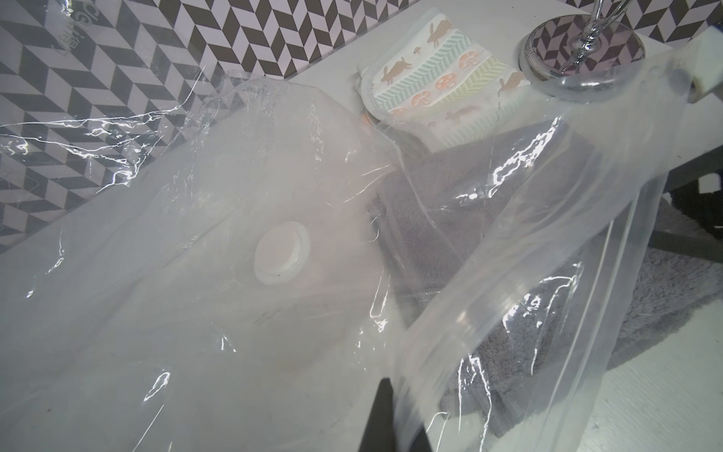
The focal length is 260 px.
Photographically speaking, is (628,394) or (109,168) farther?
(109,168)

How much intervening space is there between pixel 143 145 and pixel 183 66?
0.407ft

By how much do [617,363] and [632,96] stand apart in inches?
12.01

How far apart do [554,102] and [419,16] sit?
11.52 inches

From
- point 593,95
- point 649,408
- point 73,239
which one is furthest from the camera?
point 73,239

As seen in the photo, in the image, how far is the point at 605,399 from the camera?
0.598 ft

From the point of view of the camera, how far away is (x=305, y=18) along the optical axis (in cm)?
42.3

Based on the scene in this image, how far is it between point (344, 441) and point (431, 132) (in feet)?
1.047

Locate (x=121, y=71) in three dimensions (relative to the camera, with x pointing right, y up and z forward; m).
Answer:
(-0.309, 0.185, 0.357)

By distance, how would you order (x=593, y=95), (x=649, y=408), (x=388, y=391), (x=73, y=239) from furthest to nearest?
(x=73, y=239)
(x=593, y=95)
(x=649, y=408)
(x=388, y=391)

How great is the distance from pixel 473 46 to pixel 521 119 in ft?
0.422

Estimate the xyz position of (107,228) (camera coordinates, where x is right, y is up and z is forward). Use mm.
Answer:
(-348, -4, 373)

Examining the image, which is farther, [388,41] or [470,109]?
[388,41]

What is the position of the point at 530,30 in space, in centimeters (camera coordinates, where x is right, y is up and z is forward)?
(26.9, 29.1, 40.4)

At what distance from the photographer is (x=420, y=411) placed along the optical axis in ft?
0.234

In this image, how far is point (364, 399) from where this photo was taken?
221mm

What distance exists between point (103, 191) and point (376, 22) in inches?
20.30

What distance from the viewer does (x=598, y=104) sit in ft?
1.021

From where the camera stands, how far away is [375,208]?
0.285 metres

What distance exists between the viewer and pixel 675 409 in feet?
0.563

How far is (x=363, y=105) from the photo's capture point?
383mm

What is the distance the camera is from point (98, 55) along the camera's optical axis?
336 millimetres

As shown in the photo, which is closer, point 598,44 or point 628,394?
point 628,394
